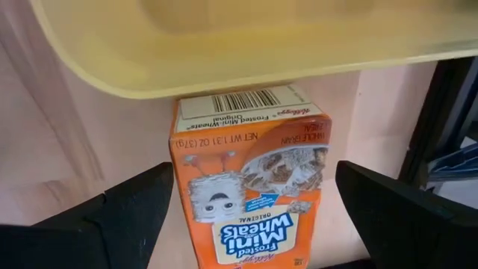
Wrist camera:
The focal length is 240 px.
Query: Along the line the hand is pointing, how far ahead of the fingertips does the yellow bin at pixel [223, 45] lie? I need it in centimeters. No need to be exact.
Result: 4 cm
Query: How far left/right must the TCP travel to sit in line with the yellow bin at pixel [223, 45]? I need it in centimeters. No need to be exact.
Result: left: 2 cm
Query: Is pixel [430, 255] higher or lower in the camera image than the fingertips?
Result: lower
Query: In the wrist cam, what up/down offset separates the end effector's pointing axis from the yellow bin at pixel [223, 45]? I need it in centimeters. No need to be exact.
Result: up: 5 cm
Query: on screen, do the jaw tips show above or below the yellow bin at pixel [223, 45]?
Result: below
